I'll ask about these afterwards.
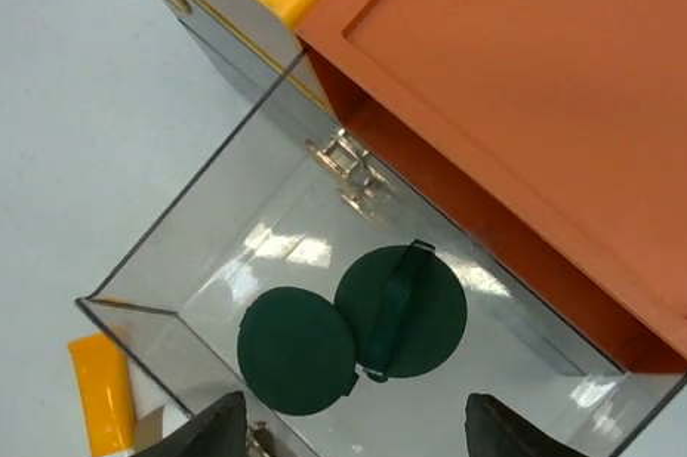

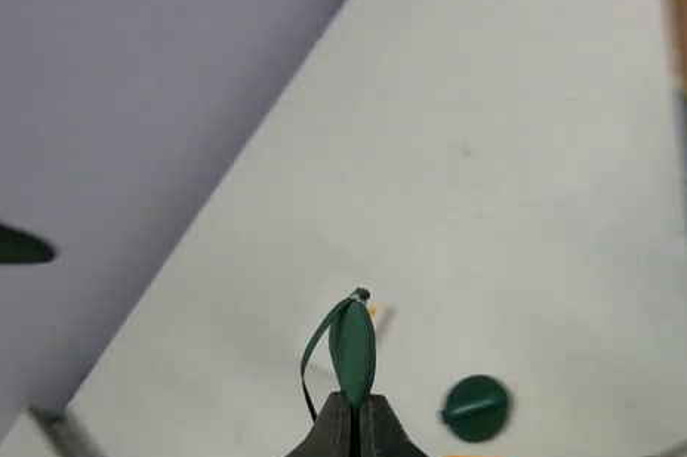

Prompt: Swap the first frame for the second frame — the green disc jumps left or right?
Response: right

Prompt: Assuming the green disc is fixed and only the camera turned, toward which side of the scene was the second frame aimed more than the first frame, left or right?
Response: left

